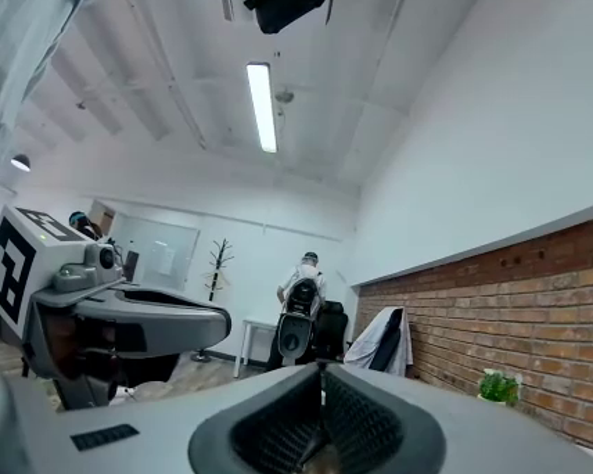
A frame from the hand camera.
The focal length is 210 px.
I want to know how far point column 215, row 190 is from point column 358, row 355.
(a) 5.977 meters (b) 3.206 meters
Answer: (b) 3.206 meters
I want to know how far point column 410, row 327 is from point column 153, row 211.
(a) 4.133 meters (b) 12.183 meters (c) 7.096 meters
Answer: (a) 4.133 meters
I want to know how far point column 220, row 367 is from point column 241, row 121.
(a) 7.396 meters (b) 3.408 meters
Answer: (b) 3.408 meters
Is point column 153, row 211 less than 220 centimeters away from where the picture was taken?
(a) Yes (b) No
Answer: (b) No
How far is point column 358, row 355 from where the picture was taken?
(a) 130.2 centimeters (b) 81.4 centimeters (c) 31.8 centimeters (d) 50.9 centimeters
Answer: (a) 130.2 centimeters
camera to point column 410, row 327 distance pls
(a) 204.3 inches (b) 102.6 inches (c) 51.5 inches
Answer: (c) 51.5 inches
